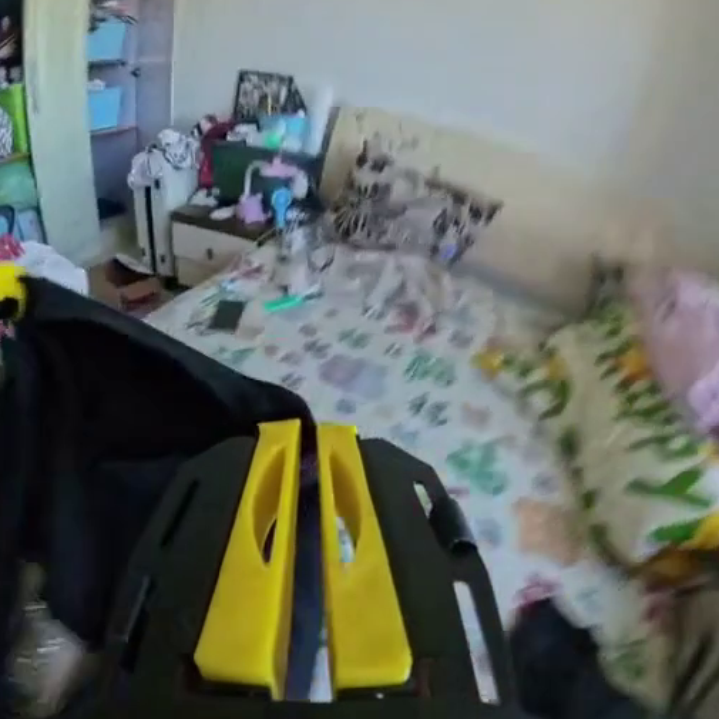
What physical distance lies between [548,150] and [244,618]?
1853mm

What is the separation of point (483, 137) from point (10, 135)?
2302 millimetres

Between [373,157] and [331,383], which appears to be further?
[373,157]

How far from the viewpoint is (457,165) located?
1.598m

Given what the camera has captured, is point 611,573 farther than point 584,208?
No

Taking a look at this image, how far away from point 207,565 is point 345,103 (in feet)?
6.891

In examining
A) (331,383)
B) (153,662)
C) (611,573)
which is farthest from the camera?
(331,383)

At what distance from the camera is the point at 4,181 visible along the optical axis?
4.958 feet

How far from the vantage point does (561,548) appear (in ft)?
2.078

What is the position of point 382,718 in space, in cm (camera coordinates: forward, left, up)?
(3.9, -0.5, -4.8)

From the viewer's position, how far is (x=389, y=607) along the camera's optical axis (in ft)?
0.203

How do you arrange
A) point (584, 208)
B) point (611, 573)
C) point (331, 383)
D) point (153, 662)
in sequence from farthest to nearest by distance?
point (584, 208) → point (331, 383) → point (611, 573) → point (153, 662)

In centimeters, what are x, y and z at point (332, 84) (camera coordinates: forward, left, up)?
(172.2, 9.3, 133.4)

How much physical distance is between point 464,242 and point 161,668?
5.352 feet

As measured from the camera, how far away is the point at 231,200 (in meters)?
1.787

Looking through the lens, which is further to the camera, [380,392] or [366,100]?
[366,100]

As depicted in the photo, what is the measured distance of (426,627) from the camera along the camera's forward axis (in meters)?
0.058

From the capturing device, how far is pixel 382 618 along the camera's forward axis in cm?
6.0

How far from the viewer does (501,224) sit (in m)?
1.596

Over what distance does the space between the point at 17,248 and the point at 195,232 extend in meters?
0.789

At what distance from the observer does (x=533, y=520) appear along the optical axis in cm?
68.5

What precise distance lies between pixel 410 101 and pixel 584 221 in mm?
886

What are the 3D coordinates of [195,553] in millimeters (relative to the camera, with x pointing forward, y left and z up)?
(68, 33, -38)
